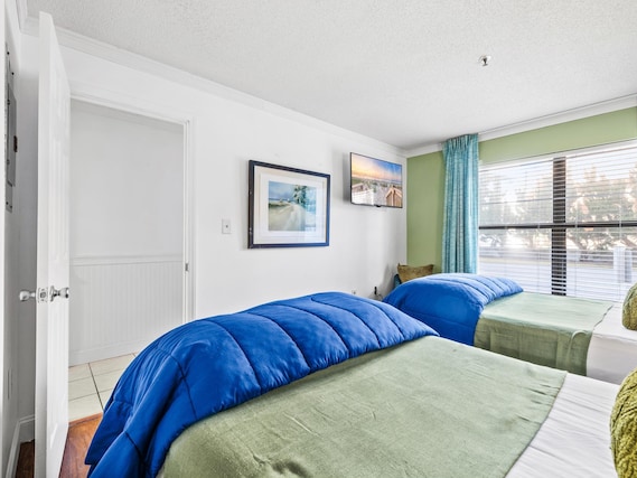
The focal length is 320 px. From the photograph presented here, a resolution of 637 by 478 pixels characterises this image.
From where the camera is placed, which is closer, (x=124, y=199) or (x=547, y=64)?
(x=547, y=64)

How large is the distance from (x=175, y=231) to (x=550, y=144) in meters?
3.98

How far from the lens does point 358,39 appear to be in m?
1.97

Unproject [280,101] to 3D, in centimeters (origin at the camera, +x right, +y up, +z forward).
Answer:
(-34, 122, 285)

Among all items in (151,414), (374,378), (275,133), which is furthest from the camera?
(275,133)

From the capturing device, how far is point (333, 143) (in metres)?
3.49

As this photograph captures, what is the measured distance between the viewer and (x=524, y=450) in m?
0.82

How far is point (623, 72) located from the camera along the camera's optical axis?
2410 millimetres

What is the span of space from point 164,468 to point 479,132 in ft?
13.4

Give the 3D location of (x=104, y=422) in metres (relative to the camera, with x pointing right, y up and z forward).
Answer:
(-0.78, -0.67, 1.15)

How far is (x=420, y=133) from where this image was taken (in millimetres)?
3784

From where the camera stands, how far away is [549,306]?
241cm

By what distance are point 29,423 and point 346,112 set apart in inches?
129

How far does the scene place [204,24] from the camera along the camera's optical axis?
1.81 m

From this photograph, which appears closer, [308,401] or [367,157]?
[308,401]

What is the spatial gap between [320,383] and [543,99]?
10.2 feet

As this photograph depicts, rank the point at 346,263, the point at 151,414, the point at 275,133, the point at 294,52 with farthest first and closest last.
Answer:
1. the point at 346,263
2. the point at 275,133
3. the point at 294,52
4. the point at 151,414

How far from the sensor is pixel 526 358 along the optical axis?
75.3 inches

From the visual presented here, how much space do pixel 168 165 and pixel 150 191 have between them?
354mm

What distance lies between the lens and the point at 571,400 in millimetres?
1082

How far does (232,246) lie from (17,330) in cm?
140

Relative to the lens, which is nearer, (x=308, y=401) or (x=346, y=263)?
(x=308, y=401)

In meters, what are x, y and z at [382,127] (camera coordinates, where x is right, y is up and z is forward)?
(0.69, 1.22, 3.55)
